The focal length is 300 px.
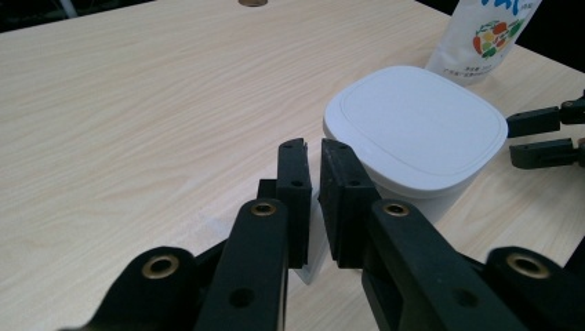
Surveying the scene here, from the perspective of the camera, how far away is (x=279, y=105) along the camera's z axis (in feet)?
1.069

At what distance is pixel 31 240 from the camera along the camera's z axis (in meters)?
0.215

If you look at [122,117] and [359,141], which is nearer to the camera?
[359,141]

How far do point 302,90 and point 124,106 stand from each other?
0.192 meters

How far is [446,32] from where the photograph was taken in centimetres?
33.4

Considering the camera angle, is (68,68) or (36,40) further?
(36,40)

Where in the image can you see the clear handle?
(313,242)

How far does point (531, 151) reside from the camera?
0.245 m

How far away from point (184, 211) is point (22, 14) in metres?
1.949

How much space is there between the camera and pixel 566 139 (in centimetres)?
23.6

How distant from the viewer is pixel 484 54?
326mm

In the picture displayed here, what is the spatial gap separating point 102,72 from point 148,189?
19.3 centimetres

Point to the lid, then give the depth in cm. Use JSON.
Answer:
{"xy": [414, 127], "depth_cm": 13.9}

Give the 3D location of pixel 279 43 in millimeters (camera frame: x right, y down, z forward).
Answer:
(-18, -169, 412)

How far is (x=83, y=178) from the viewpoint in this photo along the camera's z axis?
9.89 inches

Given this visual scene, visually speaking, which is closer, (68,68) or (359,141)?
(359,141)

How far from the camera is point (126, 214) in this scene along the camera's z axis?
23.2 cm

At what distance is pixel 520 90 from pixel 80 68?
1.762 ft

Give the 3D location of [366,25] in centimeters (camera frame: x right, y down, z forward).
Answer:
(11.5, -21.9, 46.6)
